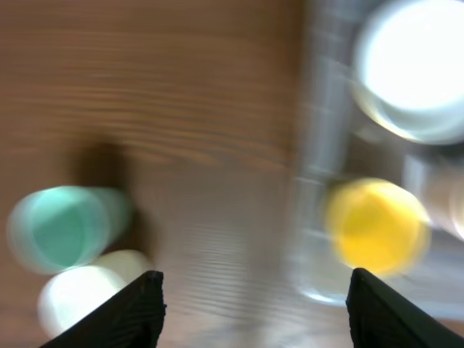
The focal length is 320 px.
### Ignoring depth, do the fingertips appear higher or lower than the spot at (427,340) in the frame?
Higher.

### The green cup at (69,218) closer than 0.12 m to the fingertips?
No.

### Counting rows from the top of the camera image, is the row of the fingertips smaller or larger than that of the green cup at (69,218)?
Larger.

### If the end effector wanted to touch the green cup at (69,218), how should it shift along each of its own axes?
Left: 0.180 m / down: 0.105 m / forward: 0.190 m.

